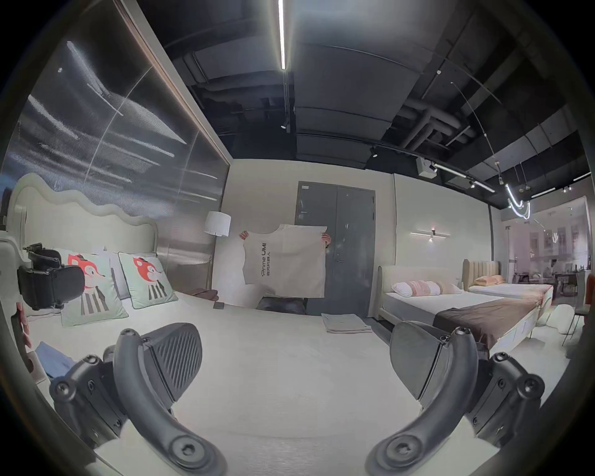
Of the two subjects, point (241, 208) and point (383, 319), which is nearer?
point (383, 319)

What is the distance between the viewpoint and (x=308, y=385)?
463mm

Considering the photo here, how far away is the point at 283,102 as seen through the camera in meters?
2.660

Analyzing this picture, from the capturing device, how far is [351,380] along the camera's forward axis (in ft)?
1.603

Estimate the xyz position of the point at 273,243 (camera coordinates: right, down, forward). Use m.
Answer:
(-0.192, 0.033, 1.391)

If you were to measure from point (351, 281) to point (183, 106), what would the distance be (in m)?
3.603

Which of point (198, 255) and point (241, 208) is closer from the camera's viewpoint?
point (198, 255)

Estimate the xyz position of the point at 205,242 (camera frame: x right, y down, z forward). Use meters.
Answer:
(-1.470, 0.061, 2.573)

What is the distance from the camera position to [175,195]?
68.99 inches

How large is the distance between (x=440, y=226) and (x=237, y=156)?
4.504 meters

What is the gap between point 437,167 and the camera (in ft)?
7.452

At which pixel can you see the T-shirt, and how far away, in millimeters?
[286, 260], 1387 millimeters

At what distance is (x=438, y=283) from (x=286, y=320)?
9.302ft

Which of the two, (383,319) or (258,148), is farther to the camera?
(258,148)

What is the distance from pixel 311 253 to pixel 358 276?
1.857m

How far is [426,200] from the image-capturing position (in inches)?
119.56

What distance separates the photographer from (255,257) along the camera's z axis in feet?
4.539

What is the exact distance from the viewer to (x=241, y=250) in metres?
2.936
